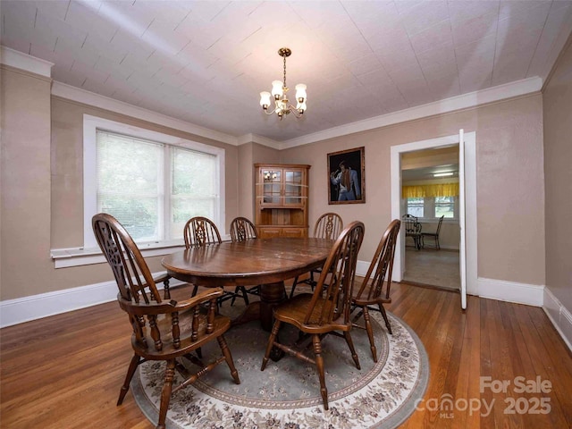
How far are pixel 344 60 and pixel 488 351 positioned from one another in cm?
269

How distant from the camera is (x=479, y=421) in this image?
111cm

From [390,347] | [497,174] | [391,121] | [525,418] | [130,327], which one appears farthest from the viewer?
[391,121]

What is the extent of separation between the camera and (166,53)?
6.73ft

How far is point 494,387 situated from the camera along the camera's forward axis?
4.33 ft

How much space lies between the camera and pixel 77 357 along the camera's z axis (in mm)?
1656

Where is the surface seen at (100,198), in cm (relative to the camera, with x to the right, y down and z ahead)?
(-234, -20, 283)

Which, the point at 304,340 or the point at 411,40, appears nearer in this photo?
the point at 304,340

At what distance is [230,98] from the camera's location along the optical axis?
2.86 m

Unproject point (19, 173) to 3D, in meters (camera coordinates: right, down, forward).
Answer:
(-2.56, -0.39, 2.15)

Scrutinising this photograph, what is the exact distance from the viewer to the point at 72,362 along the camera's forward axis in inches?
62.8

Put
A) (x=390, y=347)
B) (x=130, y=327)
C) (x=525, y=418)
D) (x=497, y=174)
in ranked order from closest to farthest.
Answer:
(x=525, y=418) < (x=390, y=347) < (x=130, y=327) < (x=497, y=174)

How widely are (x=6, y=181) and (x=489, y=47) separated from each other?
14.9 ft

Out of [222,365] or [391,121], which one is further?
[391,121]

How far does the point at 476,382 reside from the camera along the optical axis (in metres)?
1.36

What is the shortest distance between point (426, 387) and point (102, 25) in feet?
11.1

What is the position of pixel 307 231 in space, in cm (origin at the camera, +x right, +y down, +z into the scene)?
(42, 33, 427)

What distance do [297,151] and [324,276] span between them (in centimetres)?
375

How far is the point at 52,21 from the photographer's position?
172 centimetres

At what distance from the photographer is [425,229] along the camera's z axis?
24.4ft

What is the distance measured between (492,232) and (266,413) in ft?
10.3

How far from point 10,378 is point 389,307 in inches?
122

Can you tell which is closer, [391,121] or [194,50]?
[194,50]
